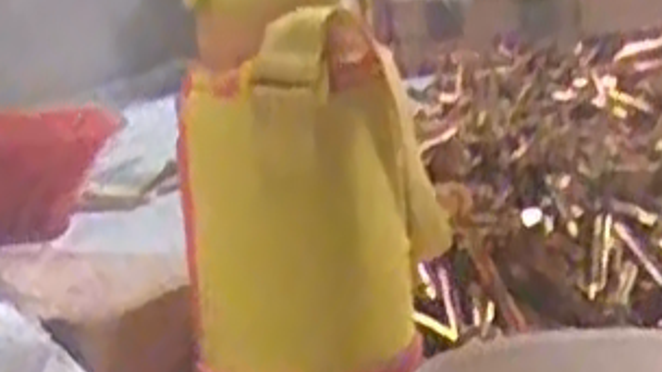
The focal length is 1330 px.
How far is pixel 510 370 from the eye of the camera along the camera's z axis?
543mm

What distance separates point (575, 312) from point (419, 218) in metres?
0.14

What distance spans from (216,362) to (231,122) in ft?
0.33

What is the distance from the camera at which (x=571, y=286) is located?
0.65 m

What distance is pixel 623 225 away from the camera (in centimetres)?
69.5

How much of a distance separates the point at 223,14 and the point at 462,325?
0.659 ft

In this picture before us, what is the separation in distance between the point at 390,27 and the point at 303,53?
2.679ft

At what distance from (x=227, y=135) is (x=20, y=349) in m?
0.11

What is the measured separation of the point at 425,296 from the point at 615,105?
424 mm

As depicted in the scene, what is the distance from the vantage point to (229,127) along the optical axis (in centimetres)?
50.3

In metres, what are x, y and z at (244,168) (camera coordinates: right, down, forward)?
(-0.032, -0.006, 0.503)

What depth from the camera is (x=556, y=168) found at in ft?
2.41

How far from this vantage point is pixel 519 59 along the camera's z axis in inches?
46.77

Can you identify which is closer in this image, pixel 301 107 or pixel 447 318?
pixel 301 107

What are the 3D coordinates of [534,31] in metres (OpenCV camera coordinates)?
(0.193, -0.146, 1.259)

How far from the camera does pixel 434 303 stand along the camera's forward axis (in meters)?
0.62

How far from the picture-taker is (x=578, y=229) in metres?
0.67

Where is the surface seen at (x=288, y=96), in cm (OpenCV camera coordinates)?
(-1.5, -3.2, 48.3)

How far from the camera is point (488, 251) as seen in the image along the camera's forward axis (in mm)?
635

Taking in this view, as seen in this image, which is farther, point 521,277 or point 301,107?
point 521,277
